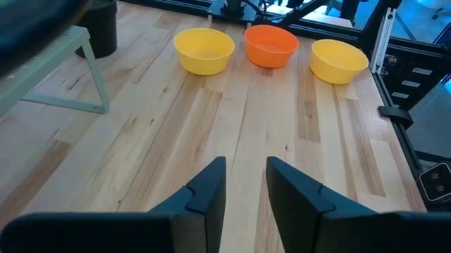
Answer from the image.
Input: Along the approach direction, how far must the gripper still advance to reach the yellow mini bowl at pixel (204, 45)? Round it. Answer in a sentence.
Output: The axial distance from the jaws to the yellow mini bowl at pixel (204, 45) is 43 cm.
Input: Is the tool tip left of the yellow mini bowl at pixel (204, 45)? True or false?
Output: False.
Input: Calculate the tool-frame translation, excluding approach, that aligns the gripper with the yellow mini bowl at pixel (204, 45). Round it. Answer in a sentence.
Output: The gripper should go 6 cm to the left and 6 cm up.
